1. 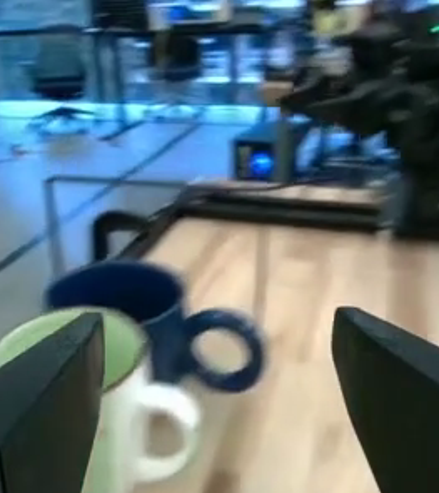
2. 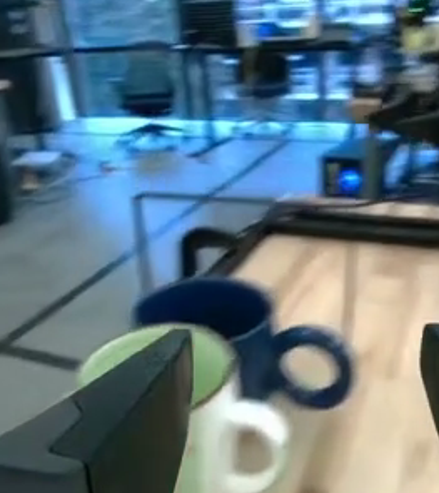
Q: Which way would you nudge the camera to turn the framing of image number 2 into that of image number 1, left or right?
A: right
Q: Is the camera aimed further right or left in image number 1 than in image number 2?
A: right
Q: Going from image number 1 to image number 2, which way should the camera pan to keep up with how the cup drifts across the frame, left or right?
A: right
